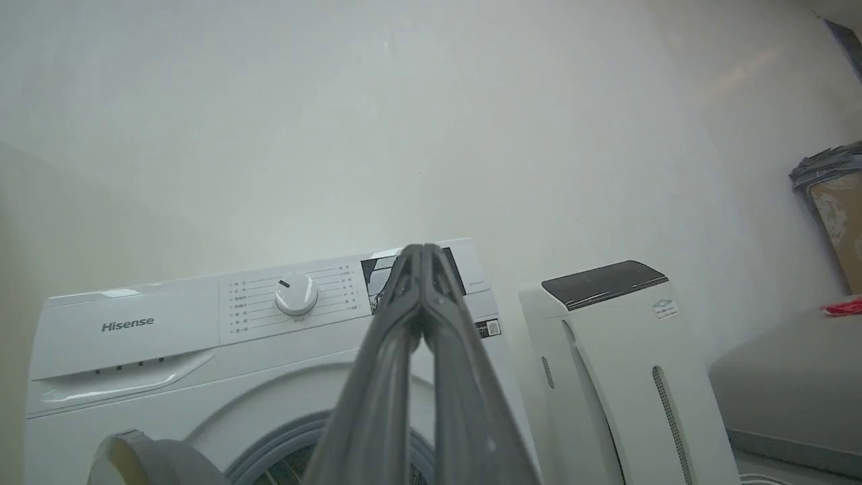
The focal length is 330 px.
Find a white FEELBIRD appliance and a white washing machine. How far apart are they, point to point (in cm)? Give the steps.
White FEELBIRD appliance: at (619, 363), depth ≈ 74.0 cm
White washing machine: at (135, 349), depth ≈ 37.7 cm
Gap across the image ≈ 80.4 cm
Depth gap = 74.0 − 37.7 = 36.3 cm
Total distance = √(gap across the image² + depth gap²) = √(80.4² + 36.3²) = 88.2 cm
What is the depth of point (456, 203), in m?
1.125
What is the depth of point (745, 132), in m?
1.443
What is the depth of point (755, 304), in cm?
124.1
